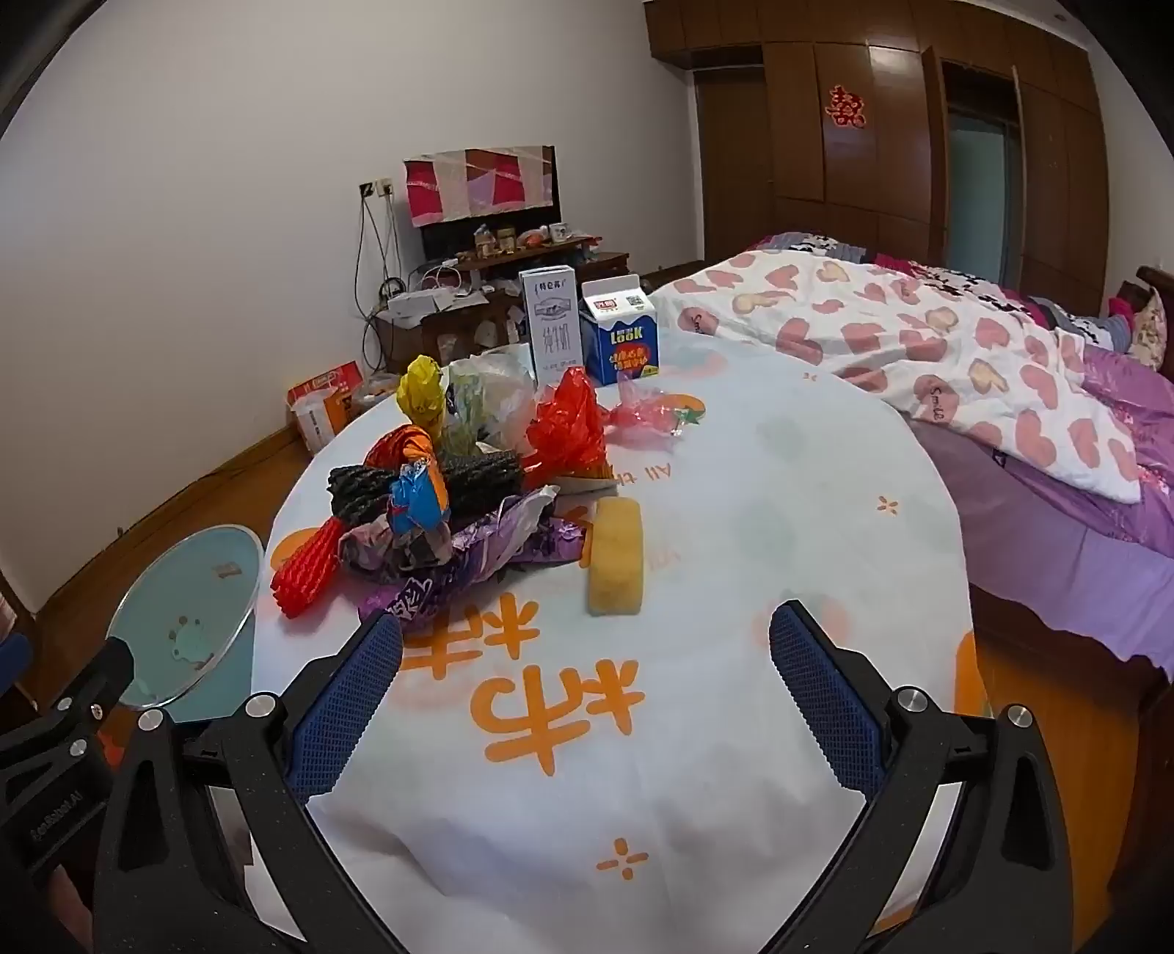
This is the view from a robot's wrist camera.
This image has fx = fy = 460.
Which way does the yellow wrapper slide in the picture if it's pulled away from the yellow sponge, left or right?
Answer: left
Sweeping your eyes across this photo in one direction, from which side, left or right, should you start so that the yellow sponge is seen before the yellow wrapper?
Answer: right
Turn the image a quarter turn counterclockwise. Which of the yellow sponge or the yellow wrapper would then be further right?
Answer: the yellow sponge
